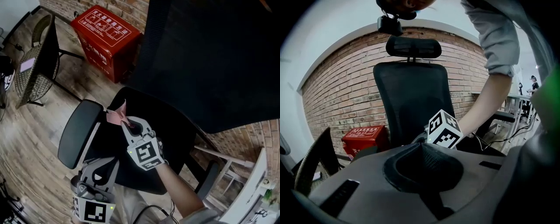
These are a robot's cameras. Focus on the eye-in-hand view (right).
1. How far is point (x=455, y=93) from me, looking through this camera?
66.0 cm
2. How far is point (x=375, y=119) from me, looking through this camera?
58.4 cm
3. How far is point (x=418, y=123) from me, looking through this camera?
41.0 cm
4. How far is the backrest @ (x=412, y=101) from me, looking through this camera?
40.4 cm
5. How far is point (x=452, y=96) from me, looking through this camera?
65.9 cm
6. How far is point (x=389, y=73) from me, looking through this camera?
36.9 cm
